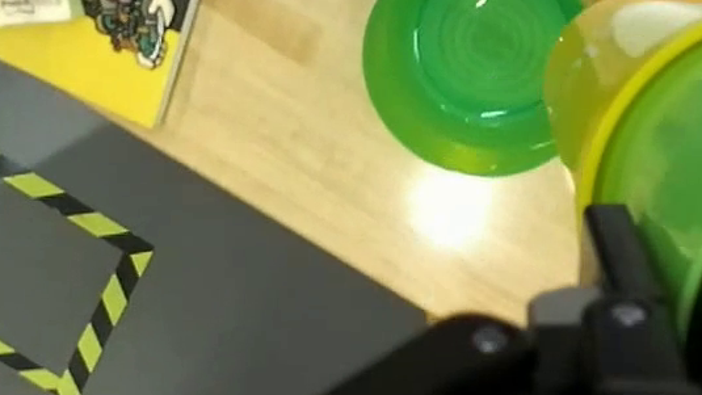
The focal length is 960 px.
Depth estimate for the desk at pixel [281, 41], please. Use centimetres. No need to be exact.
Around 54 centimetres.
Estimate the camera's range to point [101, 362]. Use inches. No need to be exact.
That's 82 inches.
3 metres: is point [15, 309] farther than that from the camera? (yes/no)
No
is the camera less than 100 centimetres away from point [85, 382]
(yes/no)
No
